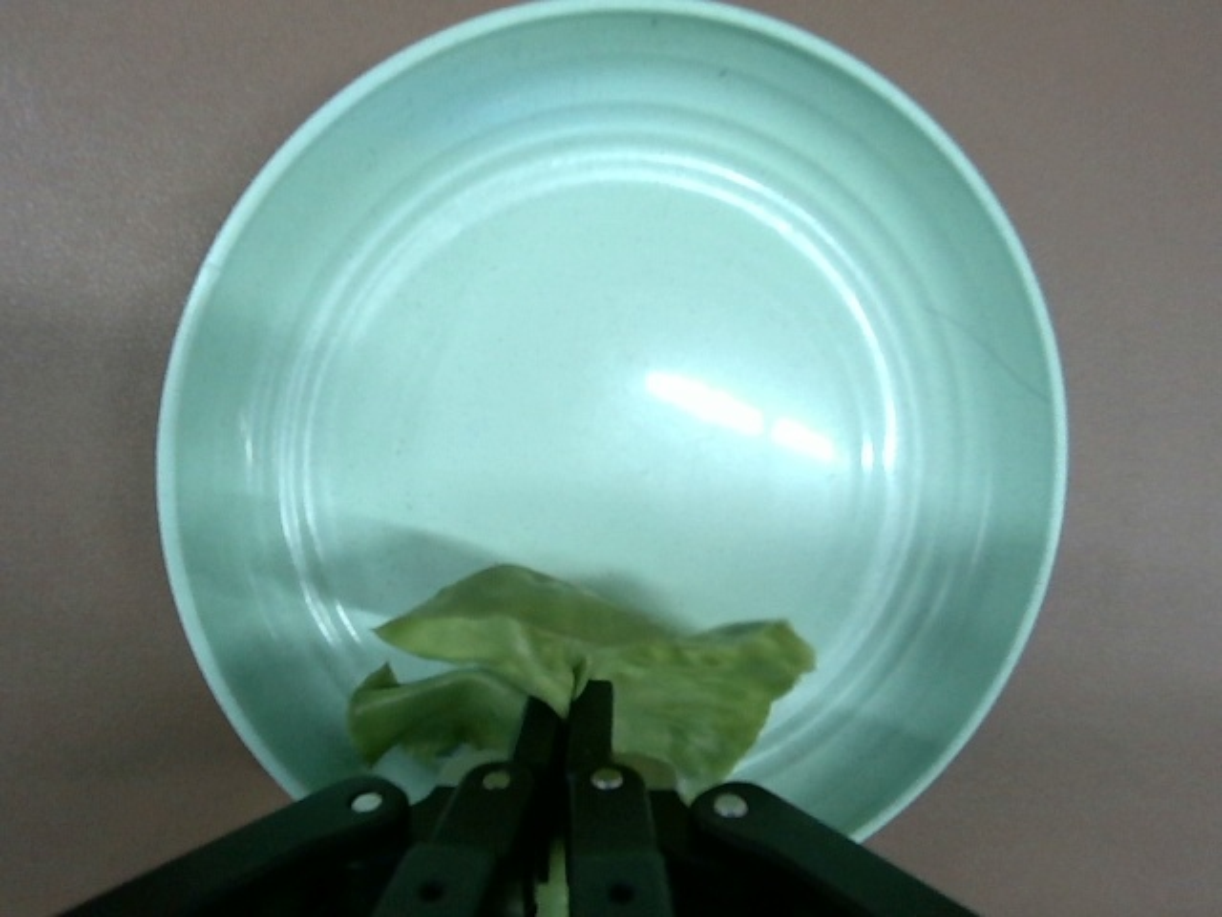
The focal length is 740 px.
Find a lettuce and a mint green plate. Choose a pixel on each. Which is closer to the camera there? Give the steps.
Lettuce: at (573, 669), depth ≈ 15.0 cm
Mint green plate: at (611, 344), depth ≈ 17.3 cm
Depths: 15.0 < 17.3
Answer: lettuce
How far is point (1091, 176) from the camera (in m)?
0.202
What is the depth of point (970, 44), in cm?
19.0
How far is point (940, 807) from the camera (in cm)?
21.4
